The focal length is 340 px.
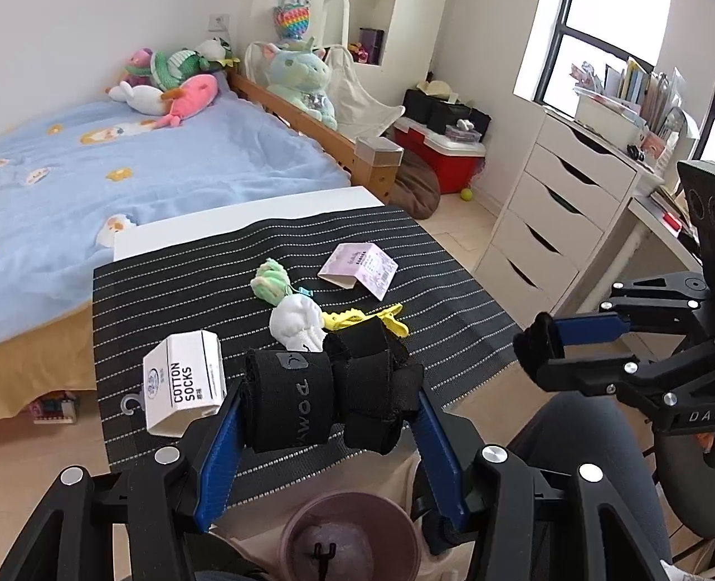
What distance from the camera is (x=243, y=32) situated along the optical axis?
3.405ft

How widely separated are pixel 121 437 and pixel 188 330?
0.119 m

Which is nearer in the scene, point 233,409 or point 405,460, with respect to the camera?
point 233,409

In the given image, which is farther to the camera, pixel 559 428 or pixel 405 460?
pixel 405 460

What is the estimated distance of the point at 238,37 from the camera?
1061mm

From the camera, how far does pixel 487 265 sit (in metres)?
1.189

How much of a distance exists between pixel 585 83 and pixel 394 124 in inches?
41.34

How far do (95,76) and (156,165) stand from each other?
85.4 cm

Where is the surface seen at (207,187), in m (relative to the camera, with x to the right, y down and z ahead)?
(-0.263, -0.187, 0.550)

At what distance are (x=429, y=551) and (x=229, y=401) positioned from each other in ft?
2.109

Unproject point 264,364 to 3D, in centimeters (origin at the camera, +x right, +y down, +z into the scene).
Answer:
(-2.9, 2.3, 10.3)

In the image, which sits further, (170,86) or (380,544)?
(170,86)

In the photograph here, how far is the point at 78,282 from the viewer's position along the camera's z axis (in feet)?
1.284

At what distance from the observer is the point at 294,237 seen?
1.349 feet

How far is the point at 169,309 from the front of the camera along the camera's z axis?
30.0 cm

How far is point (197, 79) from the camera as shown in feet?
3.078

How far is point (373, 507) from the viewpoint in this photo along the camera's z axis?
47.6 cm

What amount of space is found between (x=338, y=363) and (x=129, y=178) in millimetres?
757

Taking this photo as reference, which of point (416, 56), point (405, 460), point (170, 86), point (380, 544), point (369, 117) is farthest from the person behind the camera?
point (416, 56)

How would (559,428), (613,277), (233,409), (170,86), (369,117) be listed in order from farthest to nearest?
(369,117)
(170,86)
(613,277)
(559,428)
(233,409)

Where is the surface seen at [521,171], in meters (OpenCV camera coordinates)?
(0.525, -0.377, 0.955)

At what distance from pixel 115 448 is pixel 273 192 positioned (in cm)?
45.4

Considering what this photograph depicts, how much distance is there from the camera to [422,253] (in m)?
0.441
